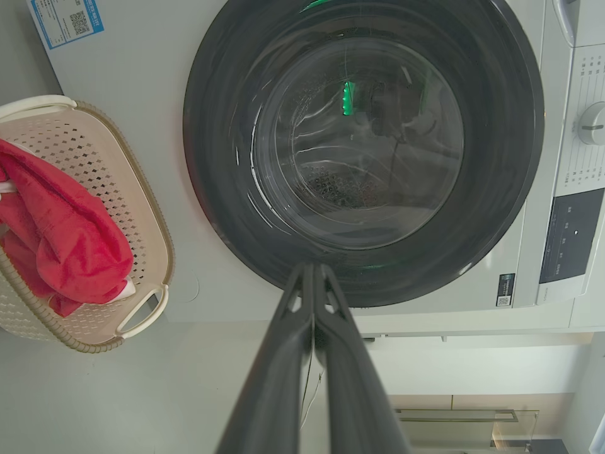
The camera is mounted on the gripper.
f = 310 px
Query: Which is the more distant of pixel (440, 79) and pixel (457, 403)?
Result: pixel (457, 403)
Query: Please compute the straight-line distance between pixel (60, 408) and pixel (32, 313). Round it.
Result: 0.25 metres
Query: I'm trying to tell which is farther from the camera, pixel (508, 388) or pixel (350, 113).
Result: pixel (508, 388)
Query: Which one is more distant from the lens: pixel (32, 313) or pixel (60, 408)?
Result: pixel (60, 408)
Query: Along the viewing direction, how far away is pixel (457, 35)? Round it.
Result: 0.35 metres
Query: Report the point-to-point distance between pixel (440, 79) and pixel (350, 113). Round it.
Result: 0.13 metres
